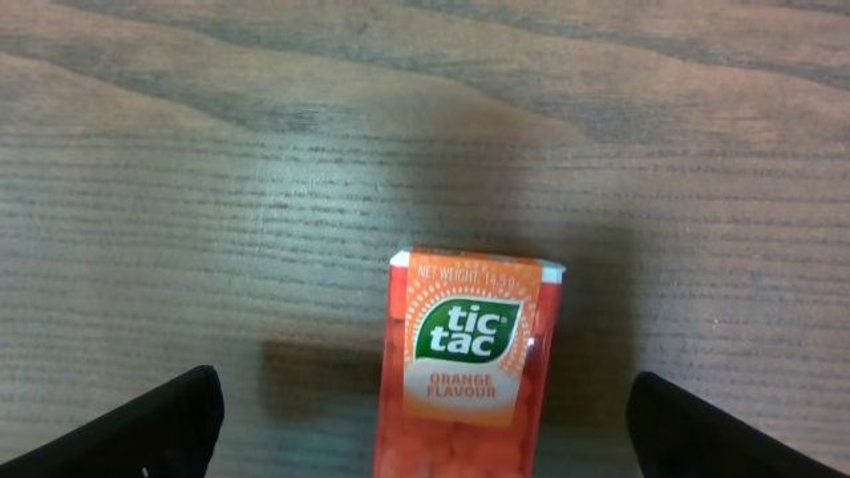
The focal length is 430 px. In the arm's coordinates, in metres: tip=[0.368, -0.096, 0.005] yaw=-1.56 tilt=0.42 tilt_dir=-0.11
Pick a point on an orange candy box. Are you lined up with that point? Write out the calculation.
Orange candy box: pixel (468, 365)
Going straight down, the gripper lands at: (416, 399)
Offset right in the picture ≈ 0.011 m
Offset up in the picture ≈ 0.009 m
Picture right, in the arm's axes = (cos(yaw), sin(yaw)) = (cos(-1.56), sin(-1.56)) = (0.011, -1.000)
Picture up, in the arm's axes = (-sin(yaw), cos(yaw)) = (1.000, 0.011)
Move = offset right × picture right + offset up × picture up = 0.011 × (0.011, -1.000) + 0.009 × (1.000, 0.011) = (0.009, -0.011) m
Target = tip + move = (0.368, -0.096) + (0.009, -0.011) = (0.377, -0.107) m
Distance to move = √(0.009² + (-0.011)²) = 0.014 m
Lined up (within 0.02 m)? 0.014 < 0.02, so yes
